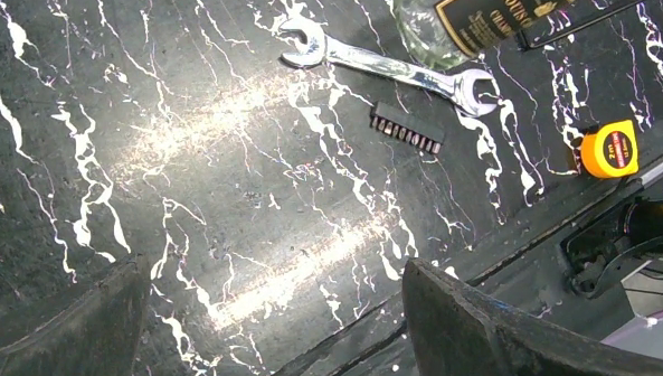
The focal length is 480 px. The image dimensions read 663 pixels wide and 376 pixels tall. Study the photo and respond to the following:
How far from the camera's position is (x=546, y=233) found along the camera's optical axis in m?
0.525

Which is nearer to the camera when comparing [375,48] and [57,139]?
[57,139]

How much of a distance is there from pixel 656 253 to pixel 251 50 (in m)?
0.451

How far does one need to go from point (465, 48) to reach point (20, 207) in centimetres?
37.2

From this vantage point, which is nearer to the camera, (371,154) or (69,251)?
(69,251)

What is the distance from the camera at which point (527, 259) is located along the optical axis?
0.515 metres

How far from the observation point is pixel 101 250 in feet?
1.222

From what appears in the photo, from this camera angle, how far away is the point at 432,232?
478 millimetres

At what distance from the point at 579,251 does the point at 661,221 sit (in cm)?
7.6

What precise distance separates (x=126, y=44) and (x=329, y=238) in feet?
0.791

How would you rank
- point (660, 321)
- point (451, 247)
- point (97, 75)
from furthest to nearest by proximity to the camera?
point (660, 321), point (451, 247), point (97, 75)

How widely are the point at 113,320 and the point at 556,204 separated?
0.509 metres

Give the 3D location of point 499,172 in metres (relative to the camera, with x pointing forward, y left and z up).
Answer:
(0.509, -0.168, 0.015)

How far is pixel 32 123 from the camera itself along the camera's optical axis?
361 millimetres

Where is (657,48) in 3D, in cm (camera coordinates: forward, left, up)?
(59.3, -37.0, 15.8)

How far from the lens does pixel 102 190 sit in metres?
0.376

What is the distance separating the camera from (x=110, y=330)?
109 millimetres

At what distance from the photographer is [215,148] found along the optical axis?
410 mm

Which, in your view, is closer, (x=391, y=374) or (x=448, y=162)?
(x=391, y=374)

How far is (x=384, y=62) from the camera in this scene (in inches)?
18.41

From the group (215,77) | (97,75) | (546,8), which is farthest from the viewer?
(215,77)

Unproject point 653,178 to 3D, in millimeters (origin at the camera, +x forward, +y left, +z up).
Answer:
(576, -358, 10)

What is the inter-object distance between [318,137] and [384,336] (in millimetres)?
196
